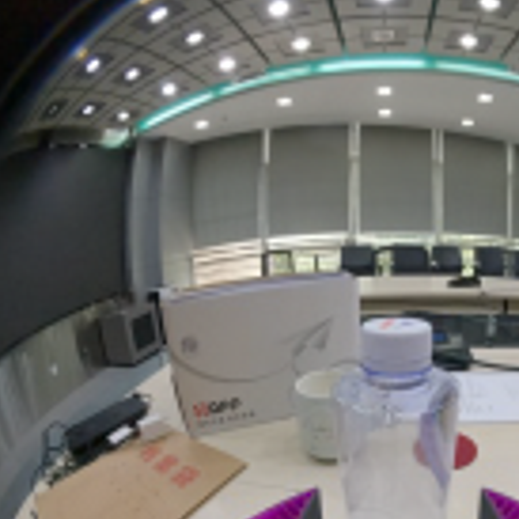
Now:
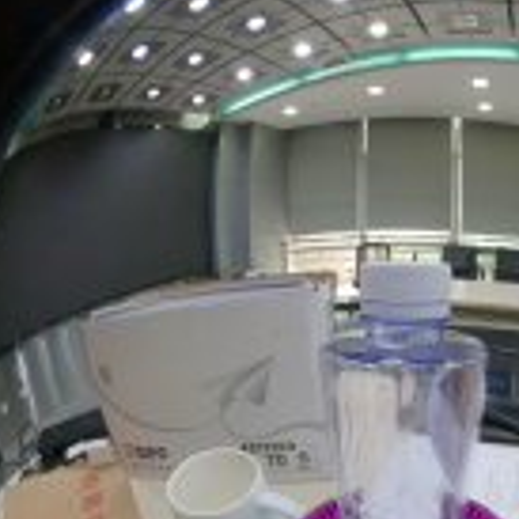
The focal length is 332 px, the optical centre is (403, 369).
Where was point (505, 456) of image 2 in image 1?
[457, 377]
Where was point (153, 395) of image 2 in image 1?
[238, 354]
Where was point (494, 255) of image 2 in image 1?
[391, 251]
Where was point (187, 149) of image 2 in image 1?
[106, 167]
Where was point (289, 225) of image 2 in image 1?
[195, 239]
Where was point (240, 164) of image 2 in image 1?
[152, 181]
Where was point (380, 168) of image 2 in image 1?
[281, 176]
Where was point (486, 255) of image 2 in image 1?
[384, 252]
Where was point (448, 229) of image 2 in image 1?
[346, 230]
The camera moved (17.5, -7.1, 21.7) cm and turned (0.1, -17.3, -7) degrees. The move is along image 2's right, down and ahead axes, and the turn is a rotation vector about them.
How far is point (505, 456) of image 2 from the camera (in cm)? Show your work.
In image 1: (457, 377)
Lens distortion: too large to triangulate
Depth ~ 40.7 cm
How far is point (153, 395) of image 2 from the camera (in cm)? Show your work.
In image 1: (238, 354)
Lens distortion: too large to triangulate
Depth ~ 28.0 cm
